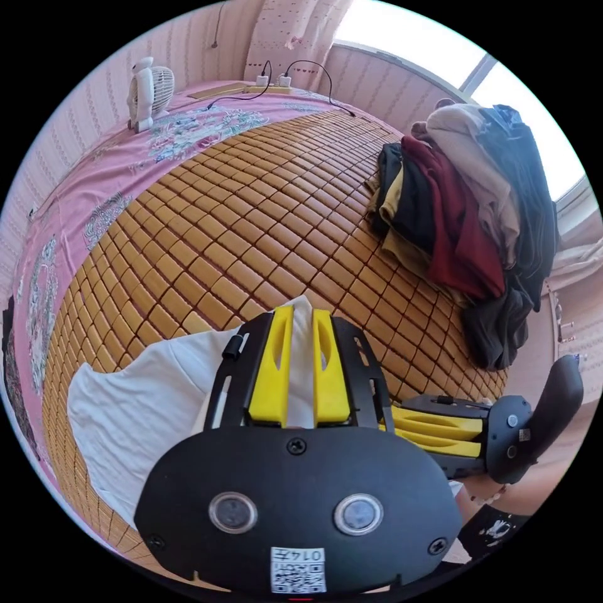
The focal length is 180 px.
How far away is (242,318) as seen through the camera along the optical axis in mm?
194

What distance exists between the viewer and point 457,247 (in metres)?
0.18

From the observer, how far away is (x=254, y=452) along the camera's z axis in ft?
0.14
